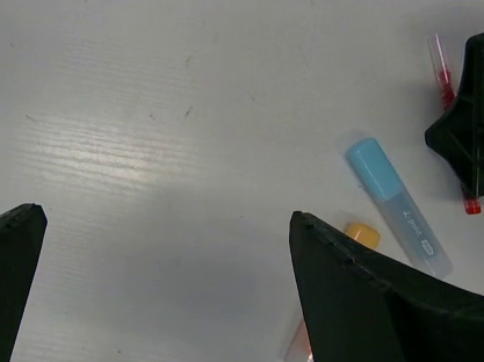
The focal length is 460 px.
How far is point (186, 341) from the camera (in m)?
0.333
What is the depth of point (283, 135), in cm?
34.4
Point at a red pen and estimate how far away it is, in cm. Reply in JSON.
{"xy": [441, 70], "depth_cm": 35.1}
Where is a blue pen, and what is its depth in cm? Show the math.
Location: (366, 157)
Edge pixels: (385, 218), (413, 201)
Apparent span = √((413 − 385)² + (218 − 201)²) = 33 px
Actual span ≈ 2.4 cm
Depth = focal length × actual span ÷ apparent span = 460 × 2.4 ÷ 33 = 33.5 cm
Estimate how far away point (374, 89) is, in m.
0.349
